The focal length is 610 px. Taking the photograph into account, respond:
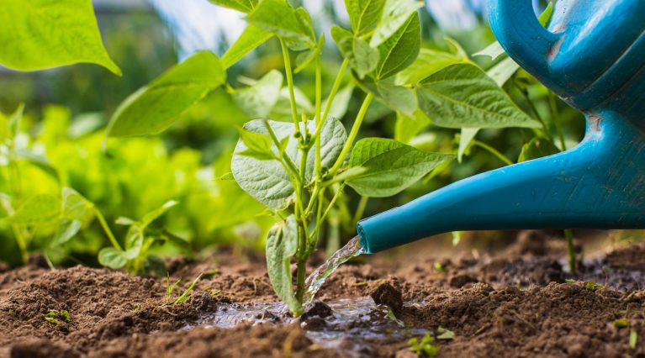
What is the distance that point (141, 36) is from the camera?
11.3 ft

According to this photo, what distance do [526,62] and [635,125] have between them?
15cm

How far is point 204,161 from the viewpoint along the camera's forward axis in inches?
92.7

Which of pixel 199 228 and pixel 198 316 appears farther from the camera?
pixel 199 228

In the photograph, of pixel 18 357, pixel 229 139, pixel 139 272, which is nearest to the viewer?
pixel 18 357

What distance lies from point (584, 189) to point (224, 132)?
173cm

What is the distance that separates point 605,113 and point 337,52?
147 cm

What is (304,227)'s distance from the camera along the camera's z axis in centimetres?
72

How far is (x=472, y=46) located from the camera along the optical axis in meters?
1.77

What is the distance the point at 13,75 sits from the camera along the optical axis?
166 inches

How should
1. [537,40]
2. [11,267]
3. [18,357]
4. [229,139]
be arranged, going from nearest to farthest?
1. [18,357]
2. [537,40]
3. [11,267]
4. [229,139]

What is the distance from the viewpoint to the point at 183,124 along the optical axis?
2.43m

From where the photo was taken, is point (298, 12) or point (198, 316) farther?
point (198, 316)

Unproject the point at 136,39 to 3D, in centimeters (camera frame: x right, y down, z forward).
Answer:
(-103, -77, 335)

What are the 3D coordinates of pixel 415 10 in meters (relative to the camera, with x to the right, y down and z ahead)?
(0.10, -0.18, 0.65)

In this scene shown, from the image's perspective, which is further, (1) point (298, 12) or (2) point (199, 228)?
(2) point (199, 228)

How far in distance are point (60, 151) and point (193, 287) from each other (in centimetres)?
74

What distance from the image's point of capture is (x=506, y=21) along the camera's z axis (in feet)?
2.44

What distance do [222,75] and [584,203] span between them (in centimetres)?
47

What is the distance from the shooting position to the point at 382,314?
0.77 m

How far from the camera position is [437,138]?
168 centimetres

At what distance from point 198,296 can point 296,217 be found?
0.23 meters

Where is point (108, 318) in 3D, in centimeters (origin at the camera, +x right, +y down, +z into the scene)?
(-27, 18, 77)
